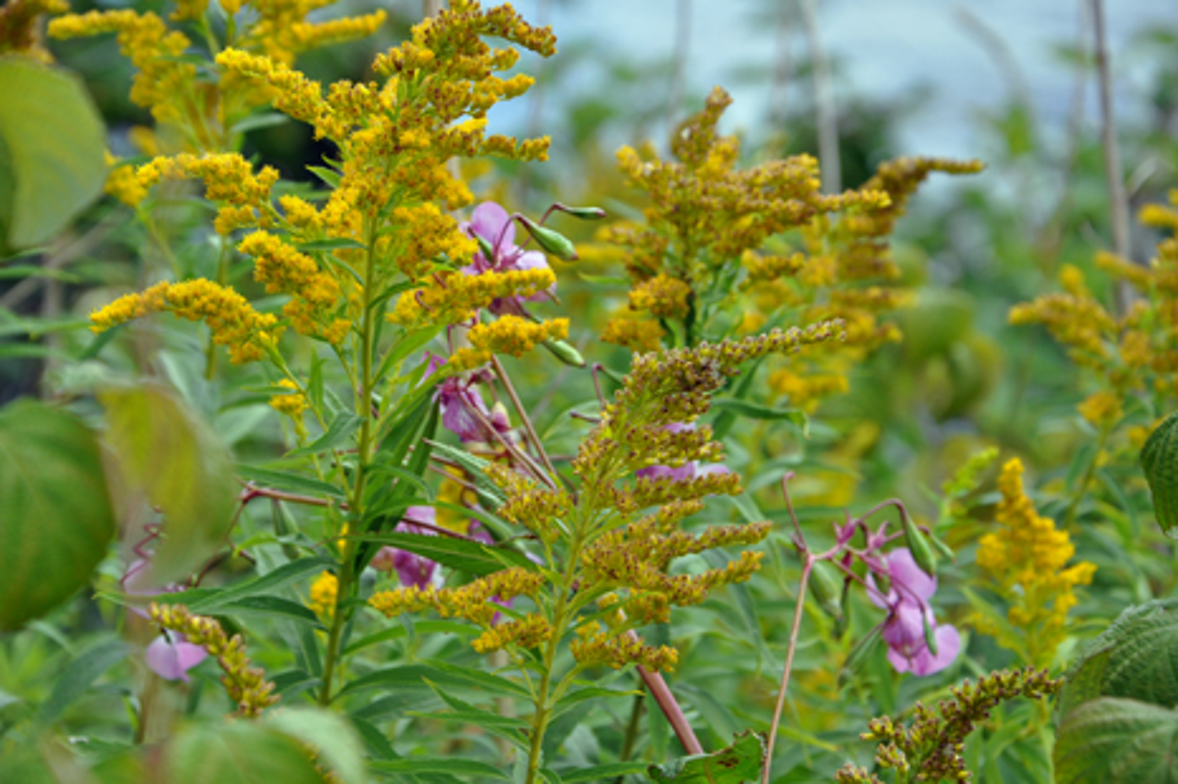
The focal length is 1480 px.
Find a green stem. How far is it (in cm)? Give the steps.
Pixel: (360, 479)
Edges: (324, 706), (370, 226)
Apparent size = √((370 - 324)² + (706 - 226)²) = 482 px
Real size ≈ 14.7 cm
Distance = focal length · real size / apparent size = 1480 · 14.7 / 482 = 45.1 cm
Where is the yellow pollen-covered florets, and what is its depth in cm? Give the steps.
Pixel: (1030, 570)
Edges: (1009, 461), (1047, 661)
Apparent size = √((1047 - 1009)² + (661 - 461)²) = 204 px
Real size ≈ 7.0 cm
Distance = focal length · real size / apparent size = 1480 · 7.0 / 204 = 50.8 cm
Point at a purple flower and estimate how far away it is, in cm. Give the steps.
Pixel: (913, 618)
Edges: (893, 550), (929, 673)
Apparent size = √((929 - 893)² + (673 - 550)²) = 128 px
Real size ≈ 4.3 cm
Distance = focal length · real size / apparent size = 1480 · 4.3 / 128 = 49.7 cm
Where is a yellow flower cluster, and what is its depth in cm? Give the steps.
Pixel: (754, 246)
Edges: (607, 231), (891, 261)
Apparent size = √((891 - 607)² + (261 - 231)²) = 286 px
Real size ≈ 9.9 cm
Distance = focal length · real size / apparent size = 1480 · 9.9 / 286 = 51.2 cm
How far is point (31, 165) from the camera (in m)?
0.314
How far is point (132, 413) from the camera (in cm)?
29.9
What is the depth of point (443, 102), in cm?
41.1
